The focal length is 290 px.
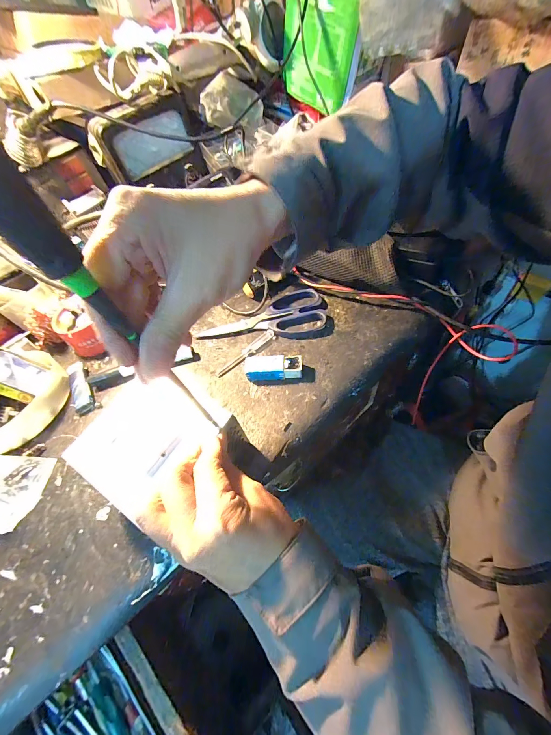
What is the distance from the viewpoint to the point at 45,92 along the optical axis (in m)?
0.42

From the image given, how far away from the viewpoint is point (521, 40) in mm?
368

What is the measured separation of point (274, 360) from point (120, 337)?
0.695ft

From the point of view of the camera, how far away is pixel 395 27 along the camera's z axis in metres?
0.35

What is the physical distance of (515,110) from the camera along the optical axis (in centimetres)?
21.0

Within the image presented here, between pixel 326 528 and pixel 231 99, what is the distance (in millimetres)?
680

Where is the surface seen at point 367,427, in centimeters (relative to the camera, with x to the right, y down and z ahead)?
(15.4, 10.0, 48.9)

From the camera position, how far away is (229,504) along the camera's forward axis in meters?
0.18

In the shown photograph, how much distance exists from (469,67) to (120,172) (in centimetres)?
55.0

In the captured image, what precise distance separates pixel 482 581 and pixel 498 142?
0.44 m

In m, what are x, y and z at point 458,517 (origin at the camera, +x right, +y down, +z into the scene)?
(0.247, 0.202, 0.396)

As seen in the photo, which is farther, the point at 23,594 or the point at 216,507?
the point at 23,594

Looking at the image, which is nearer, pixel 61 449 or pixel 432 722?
pixel 432 722

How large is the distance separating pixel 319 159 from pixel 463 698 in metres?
0.32

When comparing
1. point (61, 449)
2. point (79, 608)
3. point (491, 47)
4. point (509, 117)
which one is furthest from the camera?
point (491, 47)

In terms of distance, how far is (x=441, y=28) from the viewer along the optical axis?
0.39 m

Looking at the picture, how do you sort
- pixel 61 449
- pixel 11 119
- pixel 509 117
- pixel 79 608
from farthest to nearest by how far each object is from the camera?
pixel 11 119, pixel 61 449, pixel 79 608, pixel 509 117

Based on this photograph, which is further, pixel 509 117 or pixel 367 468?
pixel 367 468

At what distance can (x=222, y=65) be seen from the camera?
1.563 ft

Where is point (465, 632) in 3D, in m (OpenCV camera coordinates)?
(0.233, 0.325, 0.361)

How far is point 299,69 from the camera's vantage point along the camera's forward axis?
1.523 ft

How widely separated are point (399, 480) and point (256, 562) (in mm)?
314

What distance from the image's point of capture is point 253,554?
0.17 metres
